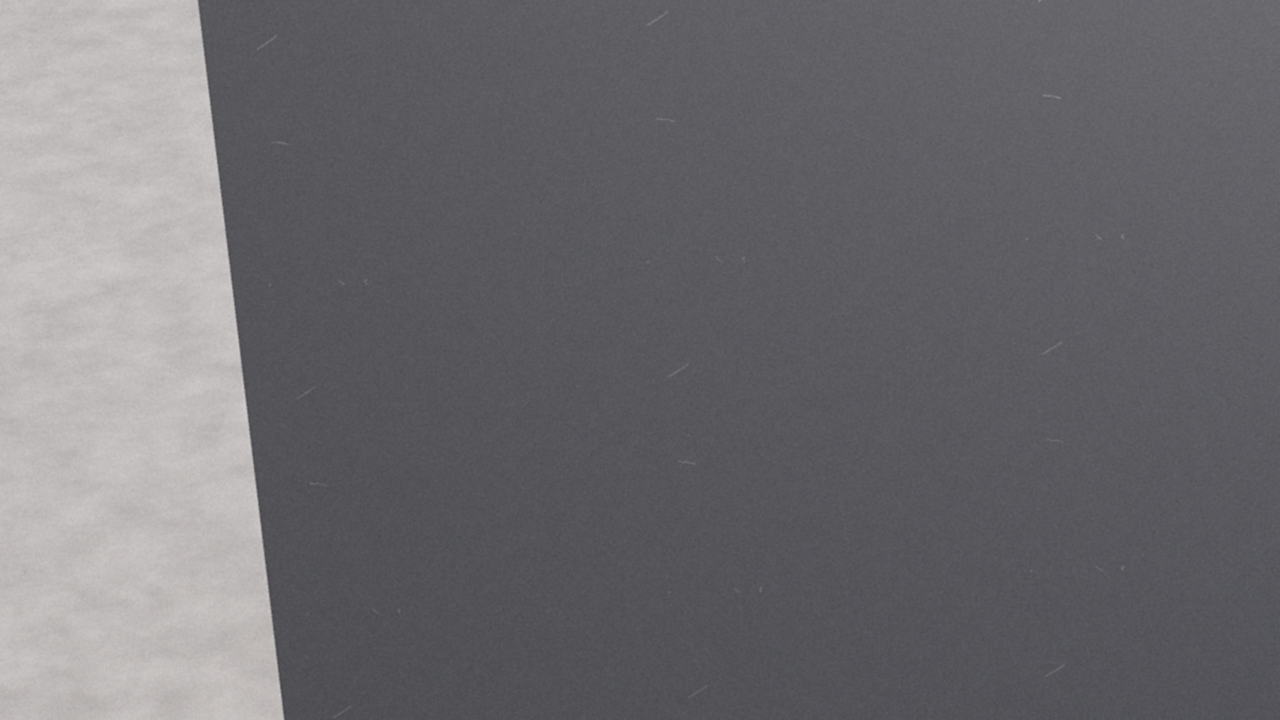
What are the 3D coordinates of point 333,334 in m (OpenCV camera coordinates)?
(-0.064, -0.005, 0.738)

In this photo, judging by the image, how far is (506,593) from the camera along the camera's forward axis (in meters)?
0.765

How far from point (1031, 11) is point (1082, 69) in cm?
1.7

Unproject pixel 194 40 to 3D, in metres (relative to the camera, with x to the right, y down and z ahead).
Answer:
(-0.535, -0.384, 4.255)

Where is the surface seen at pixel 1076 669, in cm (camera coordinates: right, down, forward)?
(9.6, 6.8, 77.6)

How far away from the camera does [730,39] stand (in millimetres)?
711

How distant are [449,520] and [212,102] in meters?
0.106

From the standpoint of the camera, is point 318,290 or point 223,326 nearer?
point 318,290

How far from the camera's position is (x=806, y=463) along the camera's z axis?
753 millimetres

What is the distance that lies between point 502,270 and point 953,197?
0.094 m

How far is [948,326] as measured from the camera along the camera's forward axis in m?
0.739

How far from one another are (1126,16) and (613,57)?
0.103m

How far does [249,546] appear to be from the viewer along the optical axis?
10.145ft

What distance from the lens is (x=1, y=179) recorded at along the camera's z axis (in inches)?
153.25

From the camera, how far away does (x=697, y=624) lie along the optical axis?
2.524 ft

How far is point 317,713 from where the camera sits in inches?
30.62

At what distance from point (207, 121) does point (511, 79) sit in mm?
3338

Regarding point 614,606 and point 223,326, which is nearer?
point 614,606

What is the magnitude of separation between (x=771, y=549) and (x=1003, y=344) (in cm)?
6.8

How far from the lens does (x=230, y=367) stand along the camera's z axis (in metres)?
3.423
